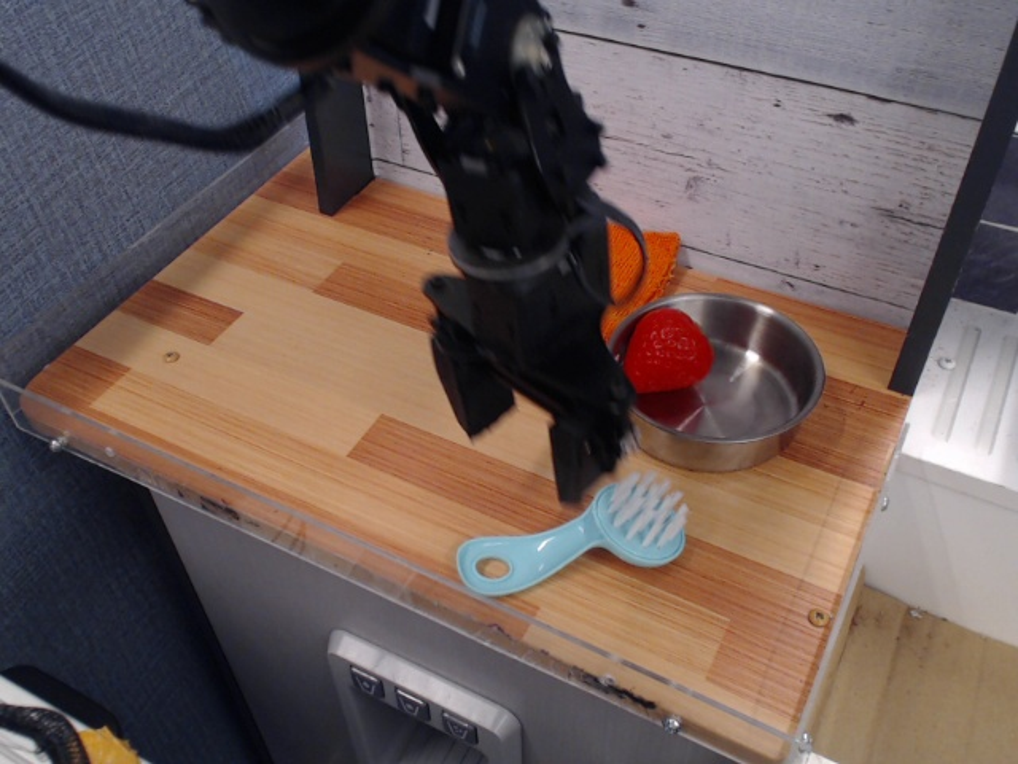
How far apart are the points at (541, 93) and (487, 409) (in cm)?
16.7
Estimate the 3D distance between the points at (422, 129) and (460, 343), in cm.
10.4
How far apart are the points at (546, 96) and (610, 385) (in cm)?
10.2
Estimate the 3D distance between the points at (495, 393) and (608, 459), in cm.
5.8
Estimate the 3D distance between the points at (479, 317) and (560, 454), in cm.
5.7
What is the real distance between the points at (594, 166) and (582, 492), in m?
0.121
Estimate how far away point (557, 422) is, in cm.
34.0
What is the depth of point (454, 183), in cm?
29.6
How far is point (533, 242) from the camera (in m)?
0.303
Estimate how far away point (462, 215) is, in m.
0.304
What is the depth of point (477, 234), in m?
0.307
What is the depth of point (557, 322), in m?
0.336
